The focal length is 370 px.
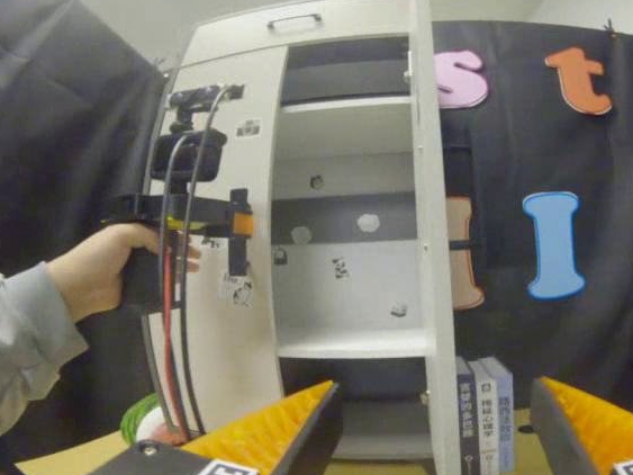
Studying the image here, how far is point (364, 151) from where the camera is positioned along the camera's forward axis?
0.80m

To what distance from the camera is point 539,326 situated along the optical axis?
74.5 centimetres

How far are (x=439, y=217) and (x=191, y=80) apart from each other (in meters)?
0.63

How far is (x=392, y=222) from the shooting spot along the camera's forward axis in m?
0.79

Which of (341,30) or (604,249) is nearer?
(341,30)

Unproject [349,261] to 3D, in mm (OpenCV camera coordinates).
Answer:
(73, 62, 814)

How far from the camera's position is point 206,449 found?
9.8 cm

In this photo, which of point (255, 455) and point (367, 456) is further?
point (367, 456)

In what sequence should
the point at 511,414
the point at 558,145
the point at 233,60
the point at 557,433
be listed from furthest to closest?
the point at 558,145, the point at 233,60, the point at 511,414, the point at 557,433

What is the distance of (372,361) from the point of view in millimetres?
809

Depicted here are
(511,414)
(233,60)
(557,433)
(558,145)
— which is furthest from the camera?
(558,145)

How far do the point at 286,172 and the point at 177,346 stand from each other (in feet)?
1.69

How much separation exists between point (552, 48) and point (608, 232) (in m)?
0.64

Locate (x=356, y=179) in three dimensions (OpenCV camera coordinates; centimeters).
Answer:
(8.9, -15.0, 81.7)

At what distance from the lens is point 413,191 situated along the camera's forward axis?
30.63 inches

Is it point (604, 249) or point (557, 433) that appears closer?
point (557, 433)

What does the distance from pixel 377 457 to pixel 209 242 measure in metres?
0.50

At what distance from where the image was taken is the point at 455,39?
87.3 centimetres

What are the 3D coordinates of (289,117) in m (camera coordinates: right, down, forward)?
(-0.059, -0.237, 0.615)

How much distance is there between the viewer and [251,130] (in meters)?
0.59

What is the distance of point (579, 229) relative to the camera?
0.70 metres

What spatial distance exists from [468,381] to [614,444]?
0.52m

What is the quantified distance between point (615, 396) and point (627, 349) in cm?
18.0
